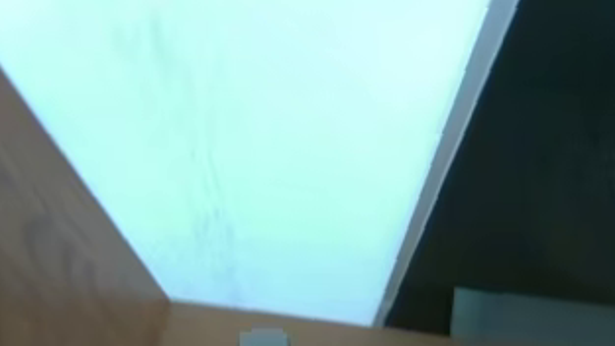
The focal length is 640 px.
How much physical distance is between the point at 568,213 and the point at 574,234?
6.5 cm

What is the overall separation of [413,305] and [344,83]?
0.685 m

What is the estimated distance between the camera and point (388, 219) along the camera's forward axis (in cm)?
68.9

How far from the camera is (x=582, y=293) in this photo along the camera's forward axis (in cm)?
105.6

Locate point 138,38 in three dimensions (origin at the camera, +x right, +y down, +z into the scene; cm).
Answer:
(-12.2, -9.5, 45.9)

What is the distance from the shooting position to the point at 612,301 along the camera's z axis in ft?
3.487

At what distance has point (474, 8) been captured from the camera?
1.306ft

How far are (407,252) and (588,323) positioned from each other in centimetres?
43.6

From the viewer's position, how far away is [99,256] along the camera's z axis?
76.5 centimetres

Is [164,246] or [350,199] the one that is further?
[164,246]

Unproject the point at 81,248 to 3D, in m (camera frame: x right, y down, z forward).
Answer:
(-0.259, 0.086, 0.707)

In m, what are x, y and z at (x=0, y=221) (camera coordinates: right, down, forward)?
(-0.263, 0.041, 0.525)

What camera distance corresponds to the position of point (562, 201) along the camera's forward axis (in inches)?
32.42

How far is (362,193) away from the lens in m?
0.643

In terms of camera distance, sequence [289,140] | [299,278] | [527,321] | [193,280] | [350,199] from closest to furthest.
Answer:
[289,140], [350,199], [299,278], [193,280], [527,321]

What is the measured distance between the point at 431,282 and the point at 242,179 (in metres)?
0.533

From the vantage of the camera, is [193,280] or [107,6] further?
[193,280]

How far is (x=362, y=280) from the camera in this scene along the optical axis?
88.0cm

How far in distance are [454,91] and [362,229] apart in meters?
0.275

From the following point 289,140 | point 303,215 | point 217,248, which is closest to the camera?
point 289,140

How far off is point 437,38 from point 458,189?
1.397ft

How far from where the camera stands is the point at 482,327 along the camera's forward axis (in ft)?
3.480

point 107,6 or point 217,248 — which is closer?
point 107,6
